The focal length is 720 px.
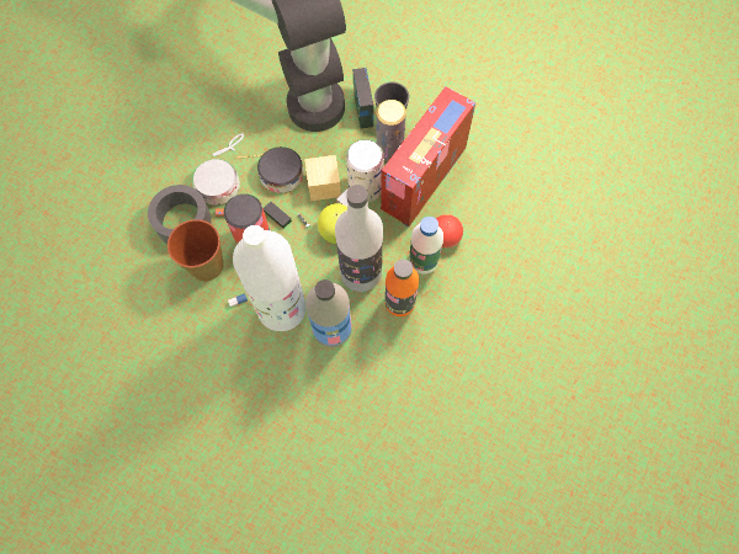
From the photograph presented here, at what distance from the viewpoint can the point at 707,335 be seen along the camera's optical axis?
125.7 cm

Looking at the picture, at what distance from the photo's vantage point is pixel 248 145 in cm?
140.6

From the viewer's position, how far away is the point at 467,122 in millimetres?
1285

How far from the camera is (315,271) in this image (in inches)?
51.49

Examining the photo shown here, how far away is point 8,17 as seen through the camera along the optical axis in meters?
1.525

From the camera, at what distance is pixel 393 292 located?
3.841 ft

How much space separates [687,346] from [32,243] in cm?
119.9

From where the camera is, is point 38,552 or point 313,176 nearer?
point 38,552

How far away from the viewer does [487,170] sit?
138.1 cm

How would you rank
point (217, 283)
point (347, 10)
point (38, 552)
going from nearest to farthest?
point (38, 552) < point (217, 283) < point (347, 10)

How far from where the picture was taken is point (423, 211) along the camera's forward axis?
135.1cm

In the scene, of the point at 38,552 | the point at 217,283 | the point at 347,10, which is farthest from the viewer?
the point at 347,10

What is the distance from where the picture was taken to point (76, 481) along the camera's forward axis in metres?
1.176

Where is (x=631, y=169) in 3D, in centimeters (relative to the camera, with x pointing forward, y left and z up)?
(138.0, -50.3, 20.7)

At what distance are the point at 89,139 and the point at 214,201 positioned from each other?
0.303 m

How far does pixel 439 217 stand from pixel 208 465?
58.5cm

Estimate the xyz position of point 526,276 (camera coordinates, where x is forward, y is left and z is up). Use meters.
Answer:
(1.301, -0.285, 0.001)

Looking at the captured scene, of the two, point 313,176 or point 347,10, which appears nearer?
point 313,176

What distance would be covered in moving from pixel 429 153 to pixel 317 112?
0.286 m

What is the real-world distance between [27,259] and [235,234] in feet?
1.337

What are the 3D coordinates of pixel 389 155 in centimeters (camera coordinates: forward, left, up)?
(136.5, -3.9, 23.1)

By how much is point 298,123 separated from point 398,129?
8.85 inches

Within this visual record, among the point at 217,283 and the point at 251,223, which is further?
the point at 217,283
